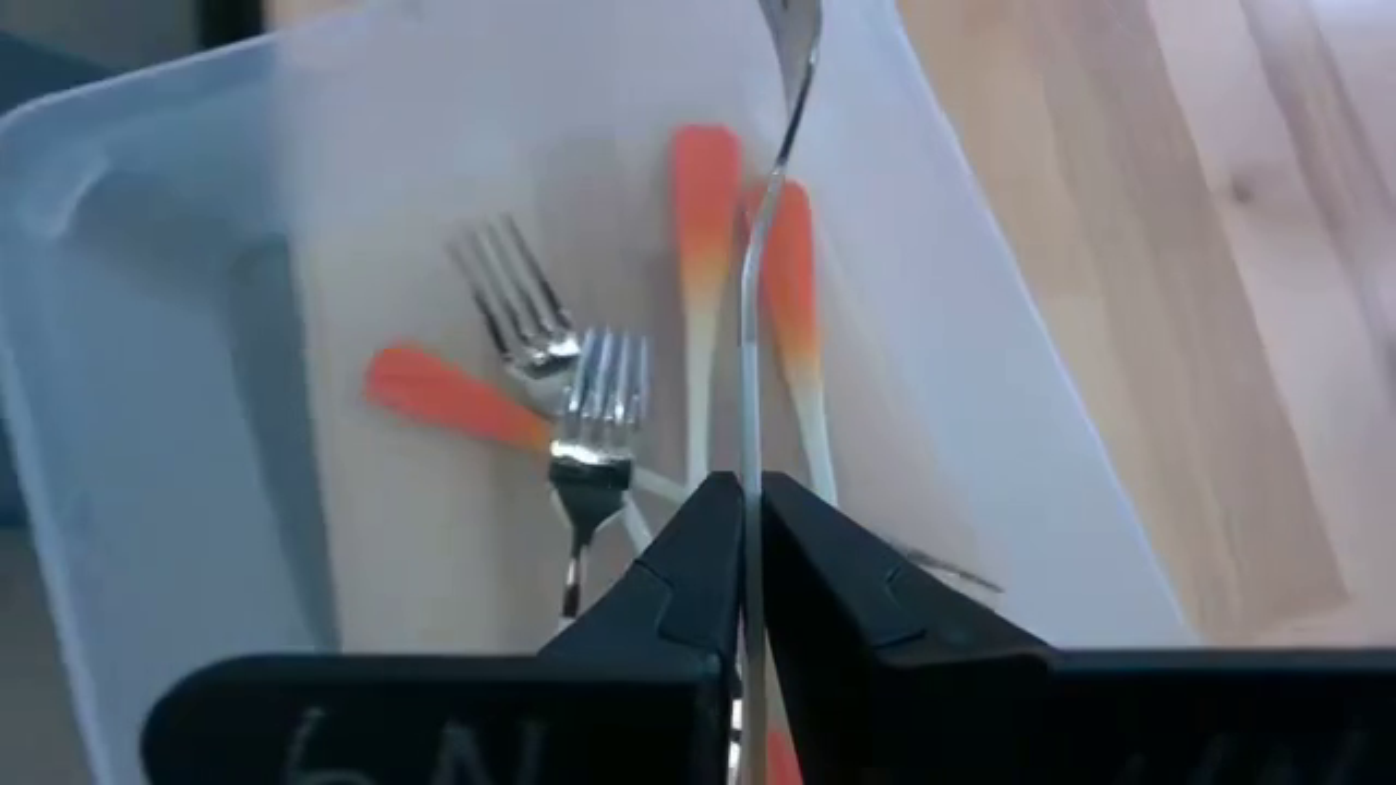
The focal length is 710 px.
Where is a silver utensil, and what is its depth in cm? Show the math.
Pixel: (607, 391)
Opposite edges: (550, 469), (629, 487)
Size in pixels = sqrt((629 - 550)^2 + (487 - 469)^2) = 81 px
True size: about 2.1 cm
Distance from the camera = focal length * true size / size in pixels = 710 * 2.1 / 81 = 18.4 cm
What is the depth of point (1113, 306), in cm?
20.8
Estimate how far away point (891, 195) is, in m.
0.211
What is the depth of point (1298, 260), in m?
0.213
